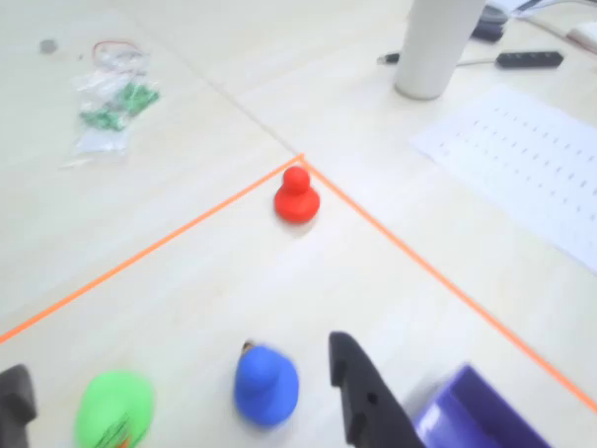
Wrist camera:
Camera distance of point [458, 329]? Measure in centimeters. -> 28.7 centimeters
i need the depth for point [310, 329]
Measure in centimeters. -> 27.6 centimeters
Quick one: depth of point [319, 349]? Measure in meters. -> 0.266 meters
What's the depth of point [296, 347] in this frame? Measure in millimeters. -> 265 millimeters
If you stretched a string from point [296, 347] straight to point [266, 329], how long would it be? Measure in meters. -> 0.028 meters
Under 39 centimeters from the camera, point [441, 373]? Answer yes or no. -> yes
